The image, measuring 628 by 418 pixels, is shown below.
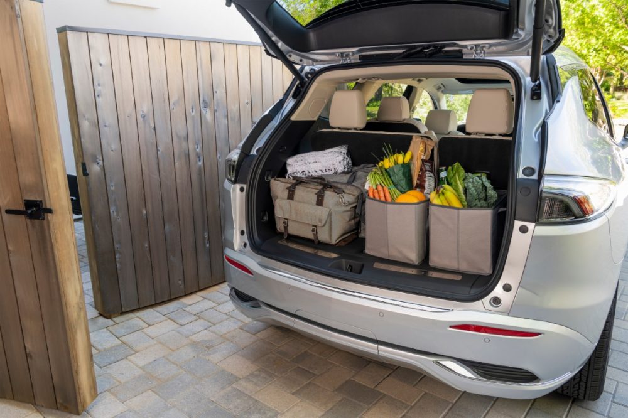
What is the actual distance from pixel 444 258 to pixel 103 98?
7.57 feet

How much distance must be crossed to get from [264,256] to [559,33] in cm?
161

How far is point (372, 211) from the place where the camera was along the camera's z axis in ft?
7.66

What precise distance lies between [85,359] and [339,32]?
6.49 ft

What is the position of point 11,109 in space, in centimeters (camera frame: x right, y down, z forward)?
(-126, -41, 197)

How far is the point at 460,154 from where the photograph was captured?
2680mm

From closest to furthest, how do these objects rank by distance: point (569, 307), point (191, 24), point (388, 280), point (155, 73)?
point (569, 307) < point (388, 280) < point (155, 73) < point (191, 24)

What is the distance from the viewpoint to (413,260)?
2.23 metres

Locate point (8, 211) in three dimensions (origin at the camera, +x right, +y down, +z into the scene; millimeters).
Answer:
(-1347, 10, 2090)

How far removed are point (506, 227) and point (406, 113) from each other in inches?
77.7

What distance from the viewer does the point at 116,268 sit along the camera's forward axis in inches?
128

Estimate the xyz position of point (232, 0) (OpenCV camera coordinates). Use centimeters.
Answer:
(-37, -95, 216)

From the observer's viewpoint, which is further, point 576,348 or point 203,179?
point 203,179

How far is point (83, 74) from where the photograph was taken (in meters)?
2.88

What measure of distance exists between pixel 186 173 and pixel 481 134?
83.0 inches

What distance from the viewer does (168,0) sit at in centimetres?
603

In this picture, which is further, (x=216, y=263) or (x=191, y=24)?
(x=191, y=24)

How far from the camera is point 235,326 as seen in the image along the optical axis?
124 inches

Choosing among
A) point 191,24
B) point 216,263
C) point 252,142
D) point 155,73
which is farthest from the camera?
point 191,24

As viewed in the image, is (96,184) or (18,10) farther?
(96,184)

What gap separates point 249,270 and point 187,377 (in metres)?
0.72

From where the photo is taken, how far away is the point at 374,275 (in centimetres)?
213

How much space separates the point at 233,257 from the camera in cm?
253
